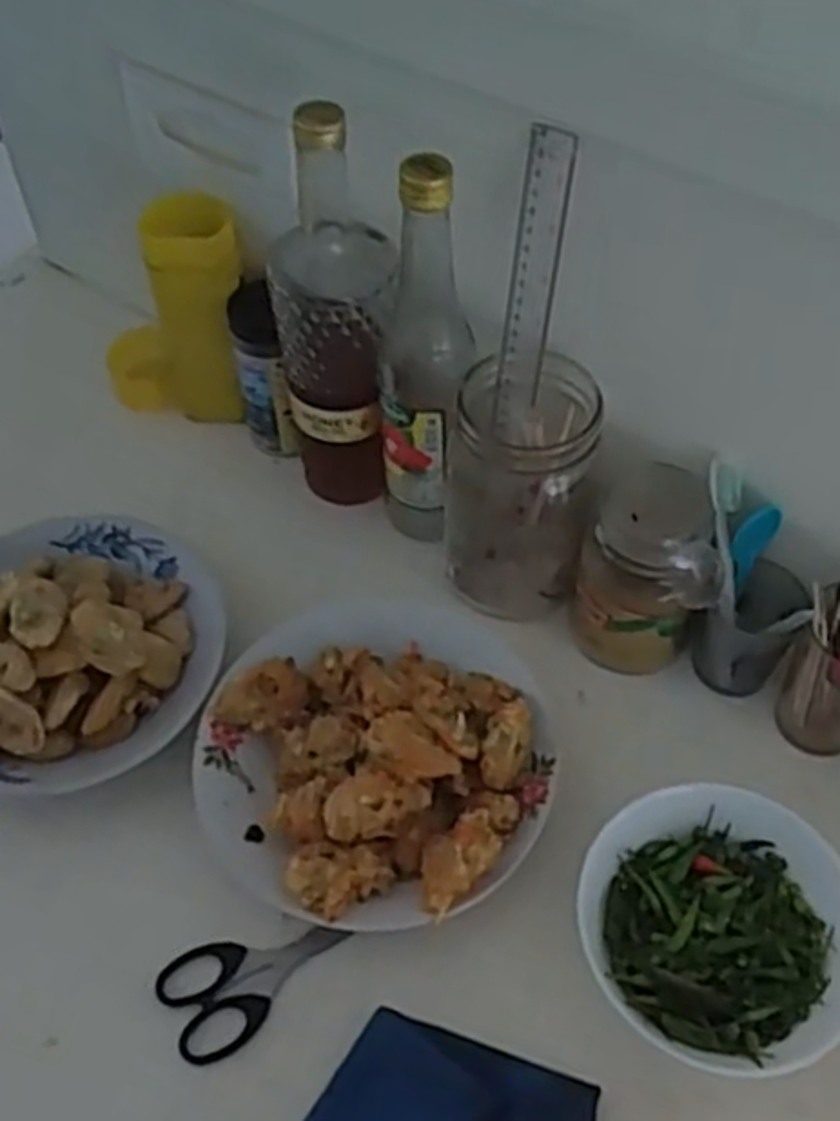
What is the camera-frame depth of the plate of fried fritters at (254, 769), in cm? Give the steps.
Opposite edges: (192, 766), (556, 766)
Actual size parallel to the image plane ≈ 21.0 cm
Size in the image = 556 - 192 = 364 px
Focal length ≈ 1070 px
Distance = focal length × actual size / size in the image = 1070 × 21.0 / 364 = 61.7 cm
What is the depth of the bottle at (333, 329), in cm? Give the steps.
Opposite edges: (341, 107), (320, 499)
Actual size parallel to the image plane ≈ 24.6 cm
Size in the image = √((341 - 320)² + (499 - 107)²) = 393 px
Distance = focal length × actual size / size in the image = 1070 × 24.6 / 393 = 67.0 cm
